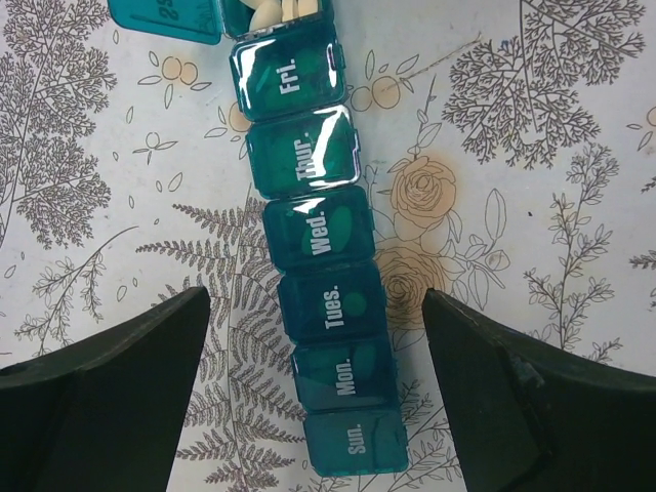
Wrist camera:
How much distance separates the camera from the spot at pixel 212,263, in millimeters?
It's 181 millimeters away.
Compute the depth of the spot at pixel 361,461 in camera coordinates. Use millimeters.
About 159 millimeters.
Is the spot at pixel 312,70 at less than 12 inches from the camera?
yes
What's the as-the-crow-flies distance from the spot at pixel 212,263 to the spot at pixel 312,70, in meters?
0.092 meters
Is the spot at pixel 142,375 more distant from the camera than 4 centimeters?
yes
